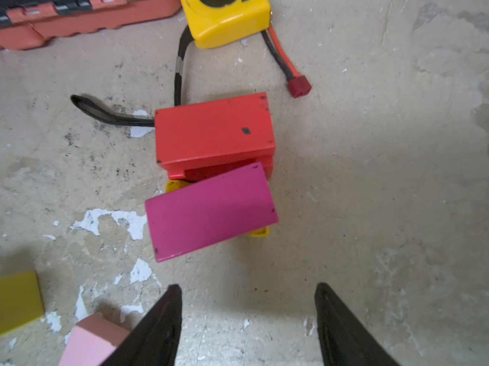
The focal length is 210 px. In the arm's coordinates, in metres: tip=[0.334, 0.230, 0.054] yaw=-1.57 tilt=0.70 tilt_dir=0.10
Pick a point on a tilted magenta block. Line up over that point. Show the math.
Tilted magenta block: at (210, 211)
Where the gripper would land: (251, 276)
Offset right in the picture ≈ -0.016 m
Offset up in the picture ≈ 0.036 m
Picture right, in the arm's axes = (cos(yaw), sin(yaw)) = (cos(-1.57), sin(-1.57)) = (0.001, -1.000)
Picture up, in the arm's axes = (-sin(yaw), cos(yaw)) = (1.000, 0.001)
Move = offset right × picture right + offset up × picture up = -0.016 × (0.001, -1.000) + 0.036 × (1.000, 0.001) = (0.036, 0.016) m
Goal = tip + move = (0.334, 0.230) + (0.036, 0.016) = (0.370, 0.246) m
Distance to move = √(0.036² + 0.016²) = 0.039 m
Lined up already (within 0.02 m)? 0.039 ≥ 0.02, so no
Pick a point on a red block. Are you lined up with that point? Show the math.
Red block: at (213, 129)
Where the gripper would land: (251, 276)
Offset right in the picture ≈ -0.015 m
Offset up in the picture ≈ 0.074 m
Picture right, in the arm's axes = (cos(yaw), sin(yaw)) = (cos(-1.57), sin(-1.57)) = (0.001, -1.000)
Picture up, in the arm's axes = (-sin(yaw), cos(yaw)) = (1.000, 0.001)
Move = offset right × picture right + offset up × picture up = -0.015 × (0.001, -1.000) + 0.074 × (1.000, 0.001) = (0.074, 0.015) m
Goal = tip + move = (0.334, 0.230) + (0.074, 0.015) = (0.408, 0.245) m
Distance to move = √(0.074² + 0.015²) = 0.076 m
Lined up (within 0.02 m)? 0.076 ≥ 0.02, so no
